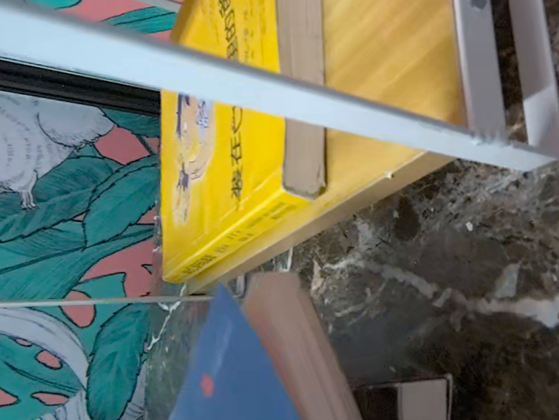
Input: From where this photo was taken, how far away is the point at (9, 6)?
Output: About 77 millimeters
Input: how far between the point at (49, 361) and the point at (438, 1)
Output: About 733 millimeters
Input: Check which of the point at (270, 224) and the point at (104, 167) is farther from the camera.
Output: The point at (104, 167)
